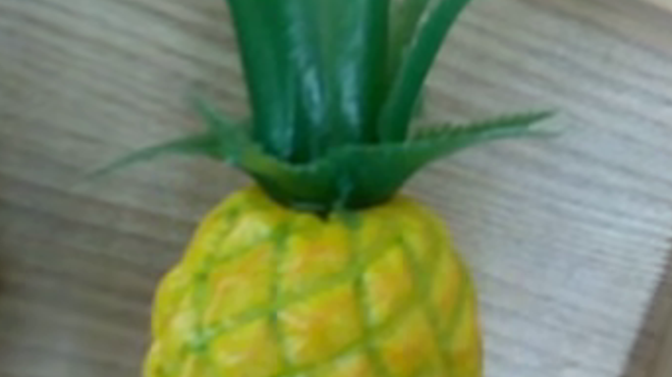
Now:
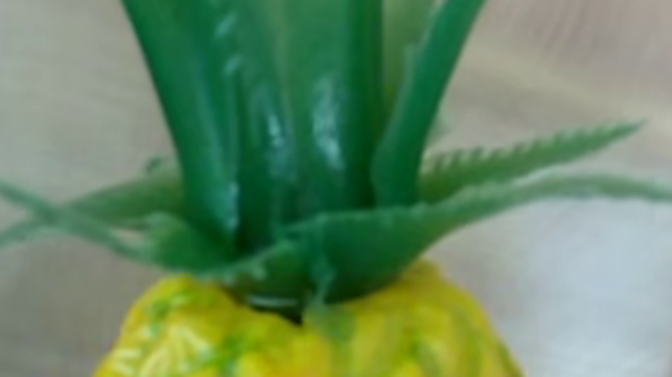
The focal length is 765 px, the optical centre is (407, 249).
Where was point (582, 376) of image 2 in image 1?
[598, 226]
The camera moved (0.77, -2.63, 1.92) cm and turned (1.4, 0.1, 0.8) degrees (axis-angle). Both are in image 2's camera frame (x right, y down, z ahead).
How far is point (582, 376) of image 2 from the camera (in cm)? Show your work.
Match in image 1: (598, 226)
Lens distortion: small
With the camera's turn undone = (598, 226) rotated by (-1.4, -0.1, -0.8) degrees = (596, 242)
Parallax in y = 242 - 376 = -134 px
Pixels from centre = 242 - 249 = -7 px
Depth = (focal length * move down - pixels from centre * move ahead) / parallax = (765 * (-2.63) - (-7) * 1.92) / (-134) = (-2011.95 - (-13.44)) / (-134) = -1998.51 / (-134) = 14.9 cm
